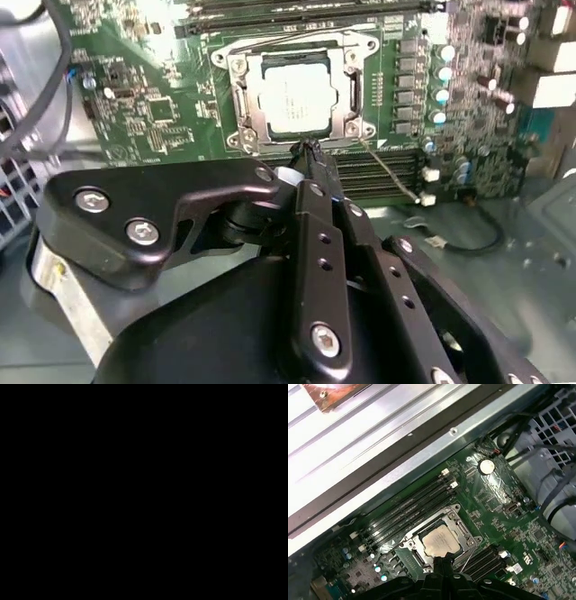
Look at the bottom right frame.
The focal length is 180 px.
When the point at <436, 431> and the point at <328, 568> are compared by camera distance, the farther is the point at <328, 568>.
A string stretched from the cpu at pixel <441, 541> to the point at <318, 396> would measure 11 in.
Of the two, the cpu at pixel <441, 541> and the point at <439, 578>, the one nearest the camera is the point at <439, 578>.
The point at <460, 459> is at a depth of 10 in.
